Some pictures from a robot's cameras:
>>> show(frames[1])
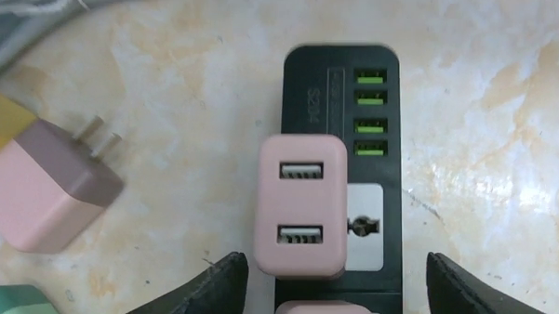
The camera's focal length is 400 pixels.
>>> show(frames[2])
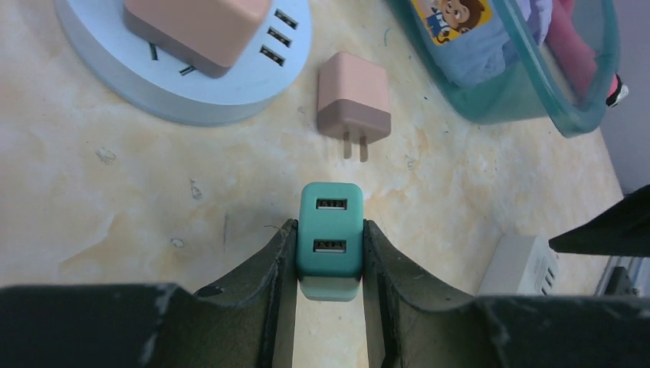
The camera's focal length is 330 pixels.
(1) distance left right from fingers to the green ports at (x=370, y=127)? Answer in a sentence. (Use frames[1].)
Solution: The arm's lateral step to align the jaws with the green ports at (x=370, y=127) is 0.014 metres to the right.
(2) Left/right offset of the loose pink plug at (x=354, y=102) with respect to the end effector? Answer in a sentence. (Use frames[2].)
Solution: The left/right displacement of the loose pink plug at (x=354, y=102) relative to the tool tip is 0.013 metres to the right.
